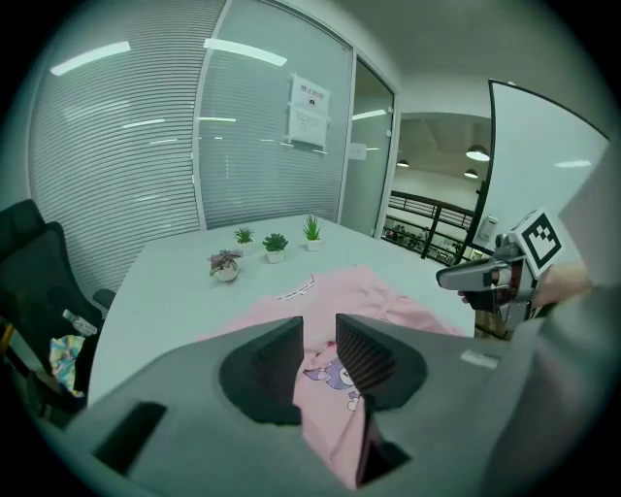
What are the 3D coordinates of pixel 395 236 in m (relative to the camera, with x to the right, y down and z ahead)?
(1.402, -0.166, 2.359)

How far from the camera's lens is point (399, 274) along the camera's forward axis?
0.432 metres

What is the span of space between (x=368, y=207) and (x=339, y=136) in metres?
1.067

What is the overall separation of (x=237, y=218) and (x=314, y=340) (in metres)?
0.832

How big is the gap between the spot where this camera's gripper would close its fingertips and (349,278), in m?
0.295

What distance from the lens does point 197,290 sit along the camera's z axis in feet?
0.992

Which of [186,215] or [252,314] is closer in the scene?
[252,314]

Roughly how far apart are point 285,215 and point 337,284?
77.9 centimetres

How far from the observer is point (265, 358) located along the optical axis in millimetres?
63

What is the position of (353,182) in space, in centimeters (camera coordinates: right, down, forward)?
(47.0, -76.3, 166.1)

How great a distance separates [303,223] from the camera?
0.832 metres

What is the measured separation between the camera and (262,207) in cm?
88.8

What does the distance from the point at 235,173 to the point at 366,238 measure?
78.3 cm

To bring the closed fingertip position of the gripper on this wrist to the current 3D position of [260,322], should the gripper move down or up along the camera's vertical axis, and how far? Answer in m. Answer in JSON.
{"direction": "down", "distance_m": 0.091}

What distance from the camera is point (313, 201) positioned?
1.139 m

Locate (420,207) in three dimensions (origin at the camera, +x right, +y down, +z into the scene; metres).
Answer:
(1.573, -0.576, 1.866)

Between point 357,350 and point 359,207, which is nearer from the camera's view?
point 357,350

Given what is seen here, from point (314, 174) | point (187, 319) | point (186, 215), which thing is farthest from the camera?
point (314, 174)

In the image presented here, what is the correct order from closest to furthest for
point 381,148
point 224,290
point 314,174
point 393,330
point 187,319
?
point 393,330 < point 187,319 < point 224,290 < point 314,174 < point 381,148

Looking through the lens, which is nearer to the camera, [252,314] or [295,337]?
[295,337]

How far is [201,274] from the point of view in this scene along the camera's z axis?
36.0 centimetres

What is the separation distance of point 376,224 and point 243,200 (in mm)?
1885

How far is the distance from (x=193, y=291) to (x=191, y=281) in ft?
0.169

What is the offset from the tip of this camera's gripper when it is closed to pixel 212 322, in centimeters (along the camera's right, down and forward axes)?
(-21.1, 9.9, 12.5)

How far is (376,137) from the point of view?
149.0cm

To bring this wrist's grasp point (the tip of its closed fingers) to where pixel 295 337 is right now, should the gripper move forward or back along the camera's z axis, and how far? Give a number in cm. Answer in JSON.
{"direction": "back", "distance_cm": 1.8}

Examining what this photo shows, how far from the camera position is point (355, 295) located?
0.315m
